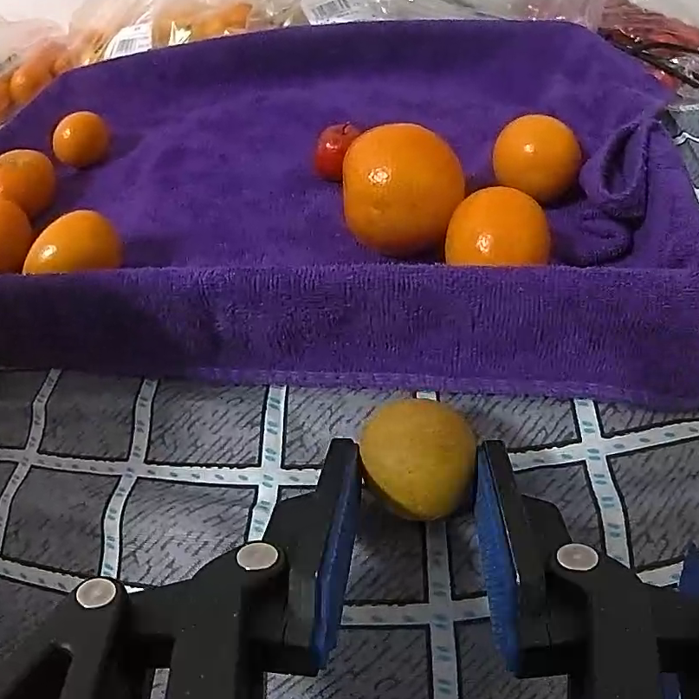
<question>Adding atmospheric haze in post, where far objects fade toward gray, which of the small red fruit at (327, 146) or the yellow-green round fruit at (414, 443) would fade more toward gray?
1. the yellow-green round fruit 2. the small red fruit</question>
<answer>2</answer>
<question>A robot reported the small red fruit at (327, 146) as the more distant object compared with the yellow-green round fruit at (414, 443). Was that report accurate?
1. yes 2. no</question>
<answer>1</answer>
